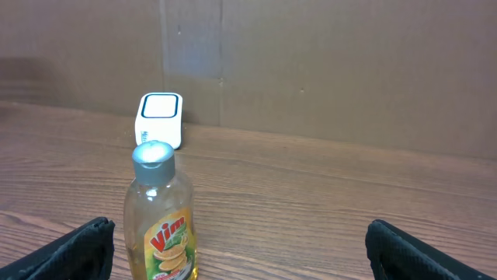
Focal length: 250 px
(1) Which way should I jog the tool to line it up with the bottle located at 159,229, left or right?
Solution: Left.
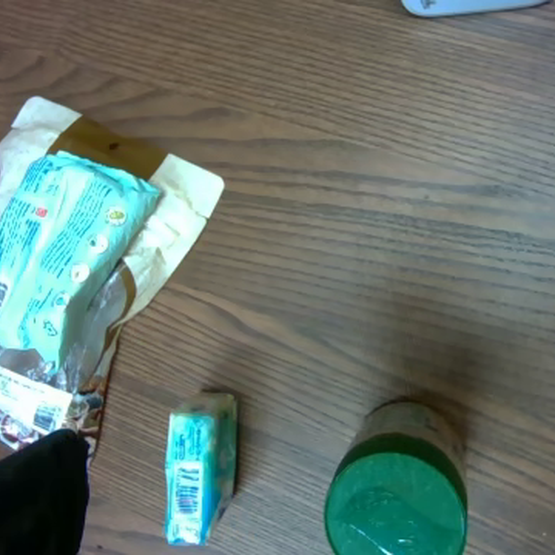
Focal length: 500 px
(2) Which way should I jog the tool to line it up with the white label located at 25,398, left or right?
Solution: Left.
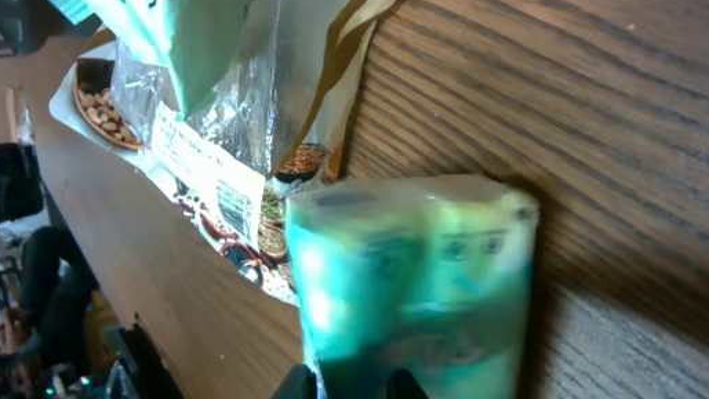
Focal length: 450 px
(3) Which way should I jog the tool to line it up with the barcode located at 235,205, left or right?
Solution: Left.
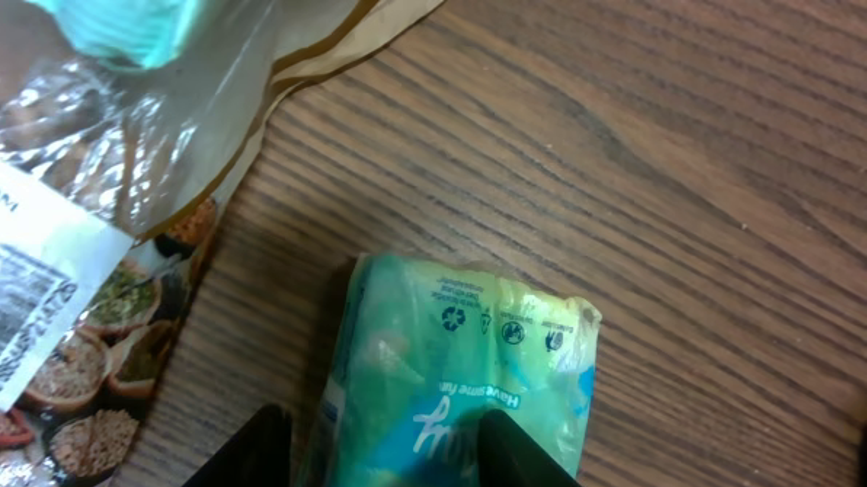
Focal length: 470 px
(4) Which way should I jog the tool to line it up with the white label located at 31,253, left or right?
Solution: Left.
